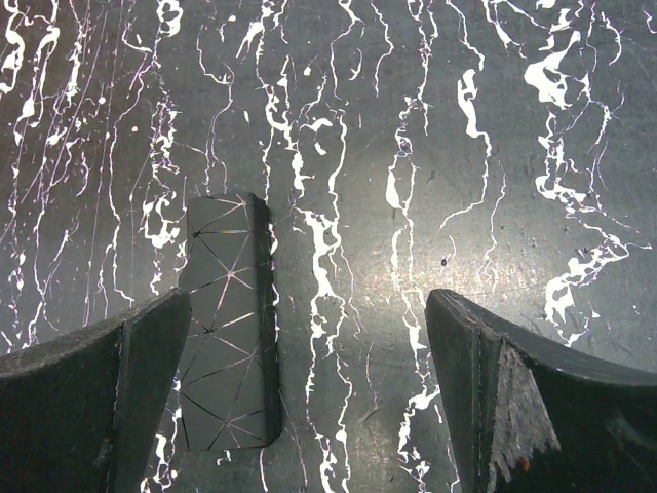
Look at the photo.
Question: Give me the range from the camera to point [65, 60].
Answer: It's roughly 374 mm from the lens.

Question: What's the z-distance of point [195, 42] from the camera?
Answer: The depth is 346 mm.

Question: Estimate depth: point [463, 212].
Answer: 271 mm, roughly.

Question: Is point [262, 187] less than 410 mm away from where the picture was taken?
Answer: yes

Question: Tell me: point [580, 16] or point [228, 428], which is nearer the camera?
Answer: Point [228, 428] is closer to the camera.

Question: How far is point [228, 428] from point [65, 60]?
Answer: Roughly 367 mm in a straight line.

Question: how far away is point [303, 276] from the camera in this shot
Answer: It's roughly 286 mm from the lens.

